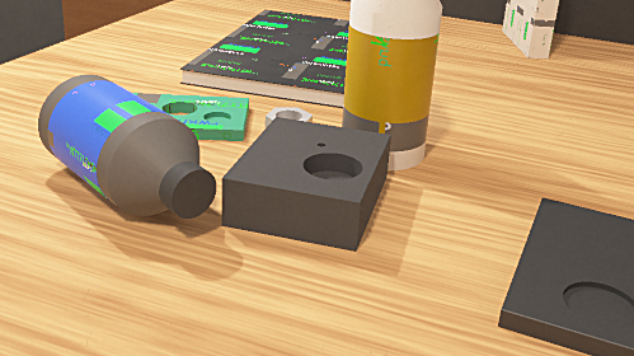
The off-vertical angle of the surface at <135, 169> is 21°.
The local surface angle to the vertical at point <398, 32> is 0°.
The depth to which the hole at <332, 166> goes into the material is 13 mm.
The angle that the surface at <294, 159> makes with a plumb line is 90°.
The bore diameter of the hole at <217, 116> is 22 mm.
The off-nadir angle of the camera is 63°.
